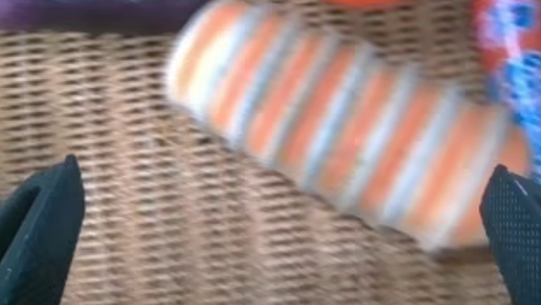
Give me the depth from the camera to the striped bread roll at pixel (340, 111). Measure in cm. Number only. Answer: 21
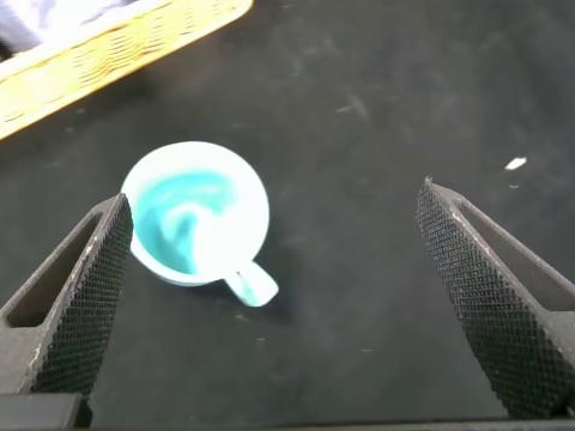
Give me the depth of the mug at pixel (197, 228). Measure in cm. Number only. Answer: 29
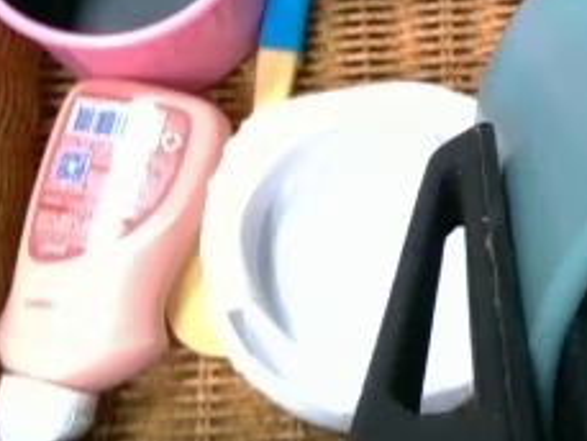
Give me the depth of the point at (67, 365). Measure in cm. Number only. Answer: 25
